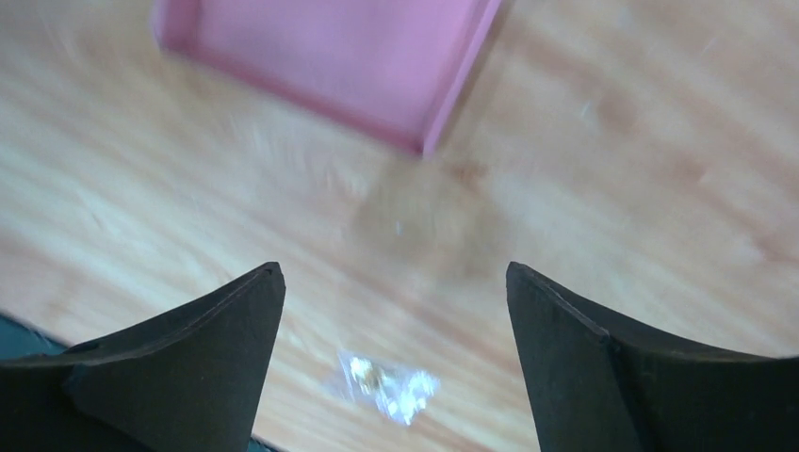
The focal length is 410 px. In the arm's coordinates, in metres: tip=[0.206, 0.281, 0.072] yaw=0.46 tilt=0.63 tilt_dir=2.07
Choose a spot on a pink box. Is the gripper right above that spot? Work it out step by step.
Pink box: pixel (367, 60)
Going straight down, the gripper lands at: (388, 231)
Gap right in the image ~ -0.008 m
Gap up in the image ~ 0.081 m
Image right, in the arm's axes = (cos(yaw), sin(yaw)) = (cos(0.46), sin(0.46)) = (0.896, 0.444)
Image up, in the arm's axes = (-sin(yaw), cos(yaw)) = (-0.444, 0.896)
Move = gap right * image right + gap up * image up = -0.008 * (0.896, 0.444) + 0.081 * (-0.444, 0.896) = (-0.043, 0.069) m
Target = tip + move = (0.206, 0.281) + (-0.043, 0.069) = (0.163, 0.350) m
Length of the move = sqrt((-0.043)**2 + 0.069**2) = 0.081 m
Lined up (within 0.02 m)? 0.081 >= 0.02, so no
